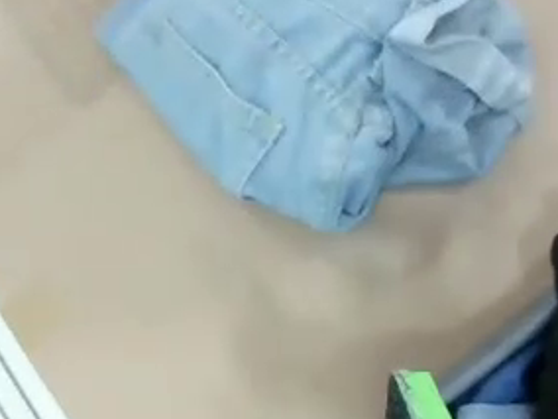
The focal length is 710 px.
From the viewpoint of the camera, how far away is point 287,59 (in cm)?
40.8

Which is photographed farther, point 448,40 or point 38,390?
point 38,390

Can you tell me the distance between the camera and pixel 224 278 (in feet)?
1.513

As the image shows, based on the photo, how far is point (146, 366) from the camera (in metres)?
0.464

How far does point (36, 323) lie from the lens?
1.575 feet

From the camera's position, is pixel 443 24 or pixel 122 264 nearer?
pixel 443 24

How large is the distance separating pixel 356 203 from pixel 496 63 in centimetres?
11.4

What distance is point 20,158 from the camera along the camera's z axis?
496 millimetres

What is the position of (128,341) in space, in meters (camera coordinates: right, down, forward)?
(-0.100, 0.089, 0.468)

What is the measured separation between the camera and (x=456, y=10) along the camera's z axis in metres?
0.380

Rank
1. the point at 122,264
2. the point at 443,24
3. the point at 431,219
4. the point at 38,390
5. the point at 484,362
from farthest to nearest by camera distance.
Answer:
the point at 38,390, the point at 122,264, the point at 431,219, the point at 443,24, the point at 484,362

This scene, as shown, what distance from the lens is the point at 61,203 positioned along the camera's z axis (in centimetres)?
48.6

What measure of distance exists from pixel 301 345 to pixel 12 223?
22.4 cm

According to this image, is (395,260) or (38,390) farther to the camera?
(38,390)

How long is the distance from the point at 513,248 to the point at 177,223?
8.58 inches

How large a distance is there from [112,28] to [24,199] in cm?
13.8

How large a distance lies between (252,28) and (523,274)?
0.734ft

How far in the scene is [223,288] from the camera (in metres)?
0.461

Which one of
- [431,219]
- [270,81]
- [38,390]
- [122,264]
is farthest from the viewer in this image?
[38,390]

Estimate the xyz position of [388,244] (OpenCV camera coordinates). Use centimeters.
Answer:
(6.9, 2.2, 44.6)

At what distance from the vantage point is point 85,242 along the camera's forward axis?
1.575 feet

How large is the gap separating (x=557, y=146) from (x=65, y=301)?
1.129ft

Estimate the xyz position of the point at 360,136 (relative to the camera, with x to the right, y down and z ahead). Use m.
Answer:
(0.046, -0.041, 0.398)
